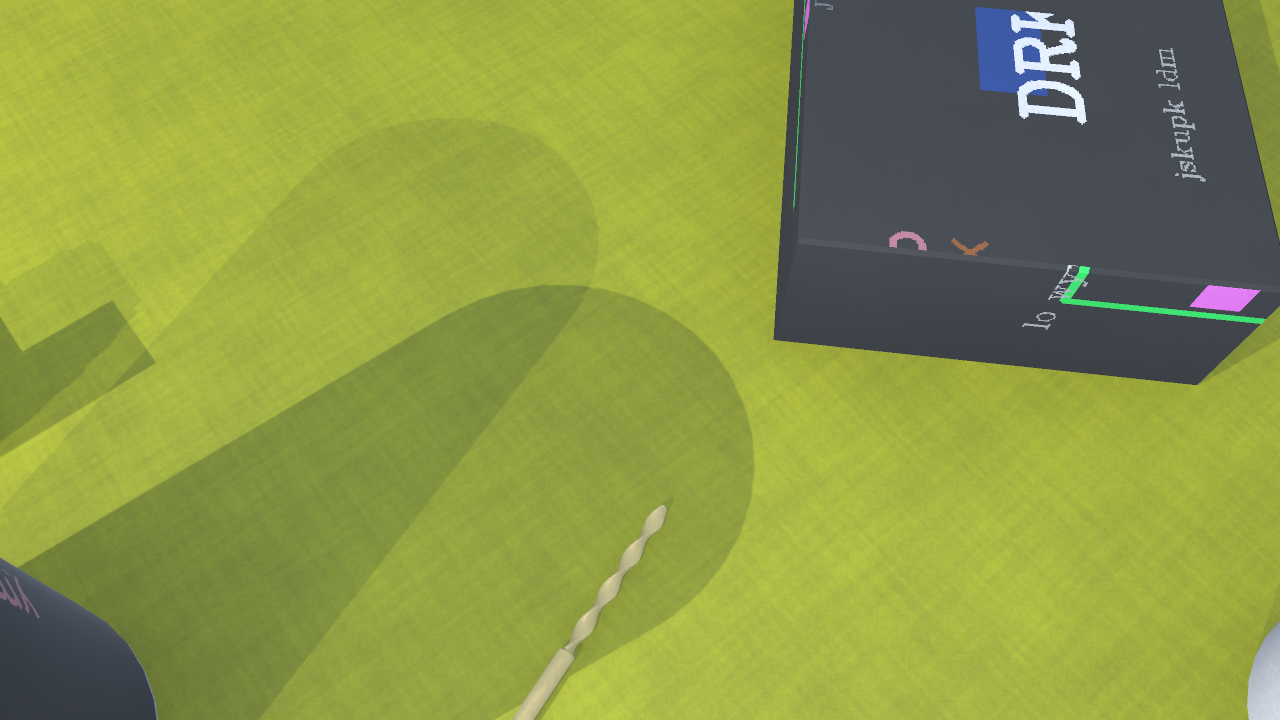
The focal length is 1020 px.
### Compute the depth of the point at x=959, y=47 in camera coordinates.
Depth: 0.208 m.

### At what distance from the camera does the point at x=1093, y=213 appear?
I'd say 0.188 m.

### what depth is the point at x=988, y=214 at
Approximately 0.187 m.

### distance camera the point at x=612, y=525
Its depth is about 0.195 m.

